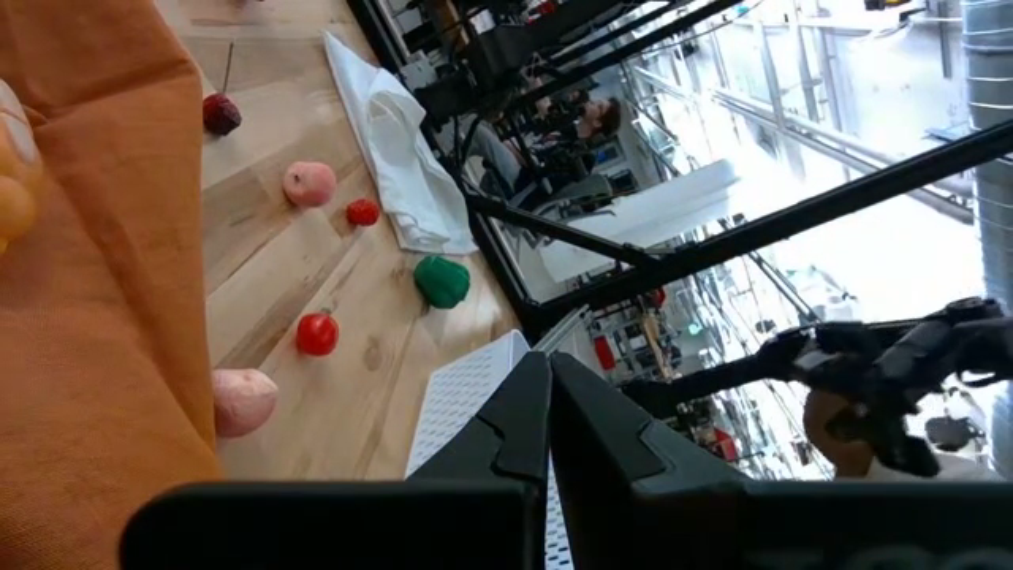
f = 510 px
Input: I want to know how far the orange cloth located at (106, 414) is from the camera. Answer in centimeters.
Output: 15.6
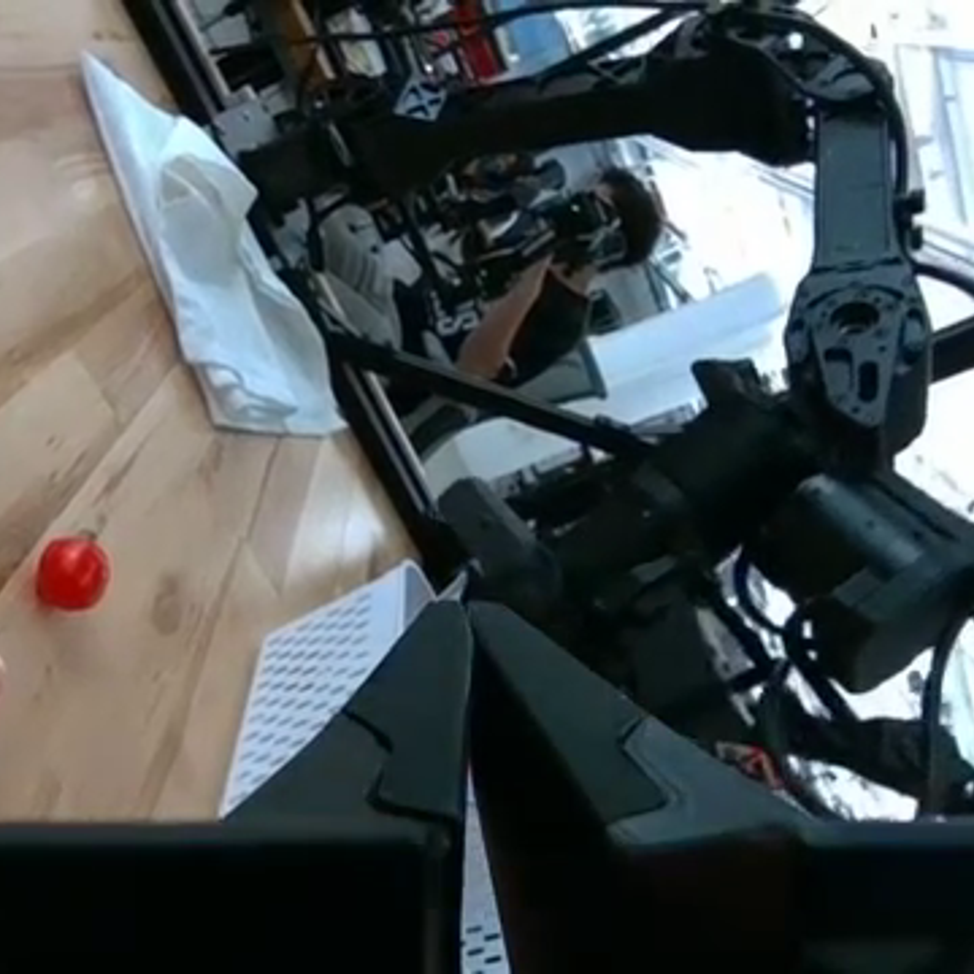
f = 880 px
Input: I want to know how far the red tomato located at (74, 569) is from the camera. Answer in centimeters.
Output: 30.2
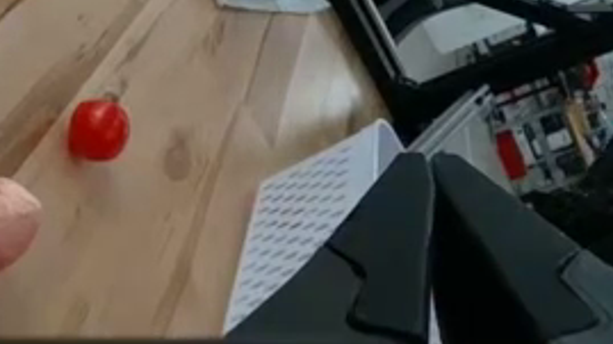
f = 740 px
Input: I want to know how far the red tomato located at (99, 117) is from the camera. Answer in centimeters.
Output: 30.2
